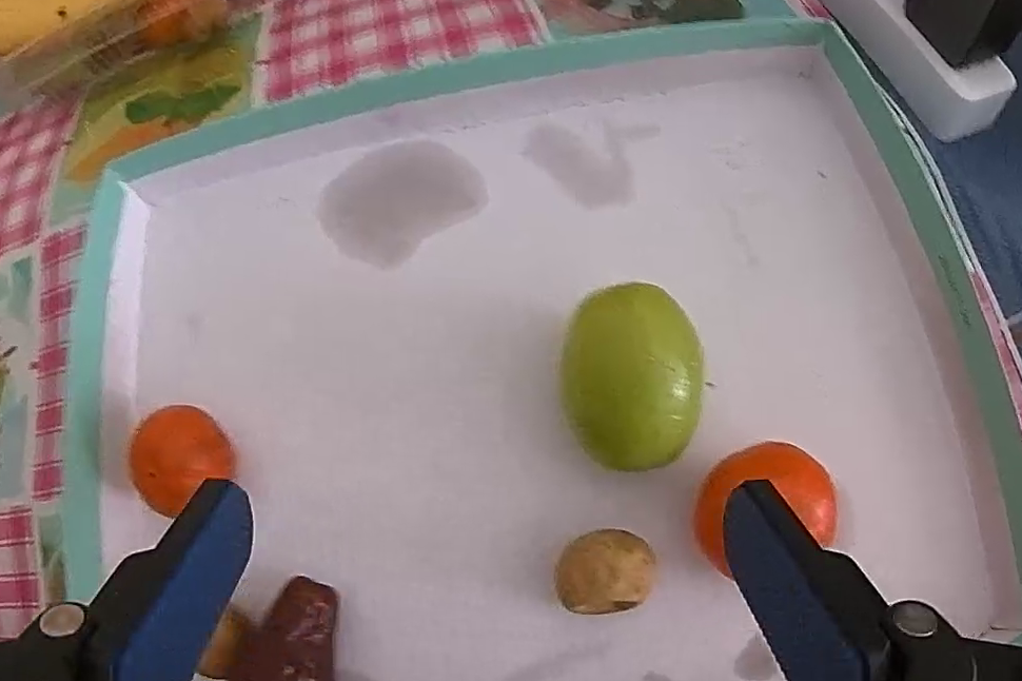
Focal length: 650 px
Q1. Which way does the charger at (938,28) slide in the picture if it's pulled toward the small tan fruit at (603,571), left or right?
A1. Left.

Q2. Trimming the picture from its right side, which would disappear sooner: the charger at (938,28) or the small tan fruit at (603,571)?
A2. The charger.

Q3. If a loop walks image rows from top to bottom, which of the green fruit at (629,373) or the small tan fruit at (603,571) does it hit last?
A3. The small tan fruit.

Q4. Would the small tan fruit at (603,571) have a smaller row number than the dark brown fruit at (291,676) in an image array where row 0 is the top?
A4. Yes.

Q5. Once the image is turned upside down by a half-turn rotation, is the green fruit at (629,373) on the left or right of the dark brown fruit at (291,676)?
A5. Left.

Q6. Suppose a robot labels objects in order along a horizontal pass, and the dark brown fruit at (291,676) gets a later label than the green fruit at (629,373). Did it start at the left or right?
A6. Right.

